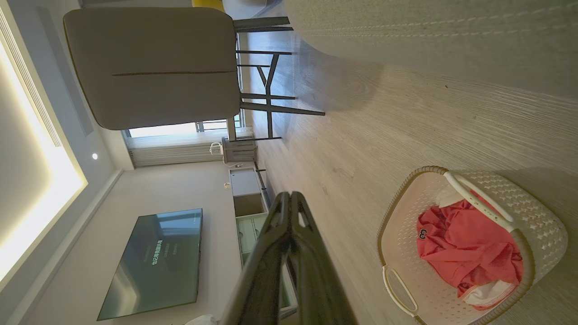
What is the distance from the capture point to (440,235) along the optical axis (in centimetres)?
44.5

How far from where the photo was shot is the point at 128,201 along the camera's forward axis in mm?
2704

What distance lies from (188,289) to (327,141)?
5.186 feet

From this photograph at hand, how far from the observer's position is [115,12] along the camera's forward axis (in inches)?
26.78

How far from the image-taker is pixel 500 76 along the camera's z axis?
0.506ft

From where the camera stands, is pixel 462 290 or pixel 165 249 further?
pixel 165 249

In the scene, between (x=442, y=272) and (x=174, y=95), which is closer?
(x=442, y=272)

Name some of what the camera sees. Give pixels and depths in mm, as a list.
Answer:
- television (154, 259): 1923 mm

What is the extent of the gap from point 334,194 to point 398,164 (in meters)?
0.457

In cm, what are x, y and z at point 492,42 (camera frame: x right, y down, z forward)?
(12.7, -7.2, 13.2)

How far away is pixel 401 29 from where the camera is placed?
18.3 cm

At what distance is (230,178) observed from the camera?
2.650m

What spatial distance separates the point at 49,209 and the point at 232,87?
2.644m

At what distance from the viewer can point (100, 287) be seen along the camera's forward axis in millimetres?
1802

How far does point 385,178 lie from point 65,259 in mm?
2898

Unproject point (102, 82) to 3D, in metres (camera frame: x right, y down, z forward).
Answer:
(-0.606, -0.254, 0.714)

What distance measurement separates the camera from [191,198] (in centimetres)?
271.9

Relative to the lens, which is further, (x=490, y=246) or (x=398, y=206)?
(x=398, y=206)
